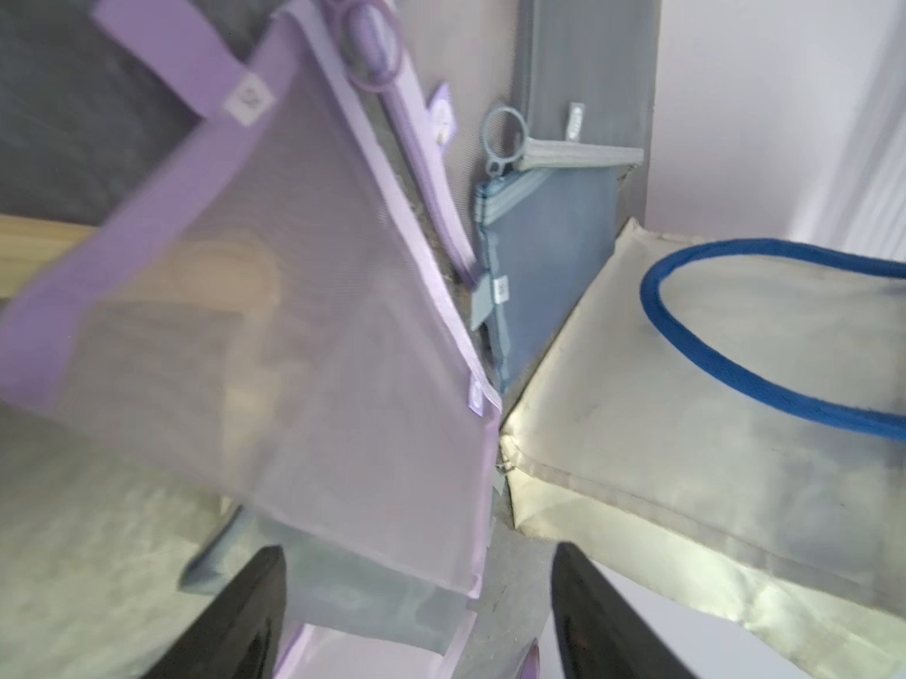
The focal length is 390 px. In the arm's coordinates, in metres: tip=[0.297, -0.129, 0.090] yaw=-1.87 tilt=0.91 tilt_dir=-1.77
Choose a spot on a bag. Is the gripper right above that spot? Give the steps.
Bag: pixel (783, 520)
Spot straight below the gripper: (247, 451)
Error right in the picture ≈ 0.204 m
Error up in the picture ≈ -0.086 m
Picture right, in the arm's axes = (cos(yaw), sin(yaw)) = (cos(-1.87), sin(-1.87)) = (-0.295, -0.956)
Picture up, in the arm's axes = (-sin(yaw), cos(yaw)) = (0.956, -0.295)
Move = error right × picture right + error up × picture up = 0.204 × (-0.295, -0.956) + (-0.086) × (0.956, -0.295) = (-0.142, -0.170) m
Goal = tip + move = (0.297, -0.129) + (-0.142, -0.170) = (0.155, -0.299) m
Length of the move = √((-0.142)² + (-0.170)²) = 0.222 m
Lined up (within 0.02 m)? 0.222 ≥ 0.02, so no
